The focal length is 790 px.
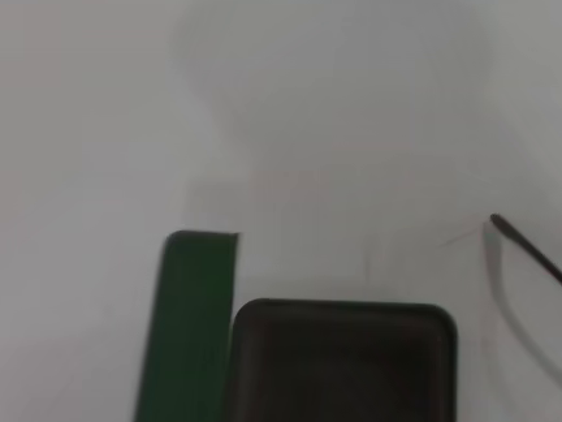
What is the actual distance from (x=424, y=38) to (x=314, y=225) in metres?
0.074

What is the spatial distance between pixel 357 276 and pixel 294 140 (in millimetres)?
51

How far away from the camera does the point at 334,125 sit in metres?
0.259

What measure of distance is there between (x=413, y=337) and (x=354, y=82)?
0.089 m

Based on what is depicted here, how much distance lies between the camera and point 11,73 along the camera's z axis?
0.940 ft

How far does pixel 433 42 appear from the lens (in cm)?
26.4

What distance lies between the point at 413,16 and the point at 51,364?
0.162 meters

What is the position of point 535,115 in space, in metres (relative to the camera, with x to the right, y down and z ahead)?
(0.080, -0.030, 0.248)

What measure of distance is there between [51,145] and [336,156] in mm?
97

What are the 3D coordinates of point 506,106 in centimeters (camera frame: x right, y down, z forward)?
(7.2, -3.3, 25.1)

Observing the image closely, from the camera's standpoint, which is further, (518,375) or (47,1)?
(47,1)

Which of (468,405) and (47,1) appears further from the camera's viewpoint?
(47,1)

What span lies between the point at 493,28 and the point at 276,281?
11.1cm

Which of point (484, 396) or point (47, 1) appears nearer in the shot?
point (484, 396)

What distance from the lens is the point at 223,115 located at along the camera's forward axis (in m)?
0.267

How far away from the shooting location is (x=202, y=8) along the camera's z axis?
0.283 meters

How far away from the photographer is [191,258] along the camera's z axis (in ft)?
0.821

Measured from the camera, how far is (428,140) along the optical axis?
252 millimetres

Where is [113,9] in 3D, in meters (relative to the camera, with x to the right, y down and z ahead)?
(-0.059, -0.071, 0.289)

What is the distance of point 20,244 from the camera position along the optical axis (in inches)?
10.35

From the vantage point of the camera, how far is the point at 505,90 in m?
0.253
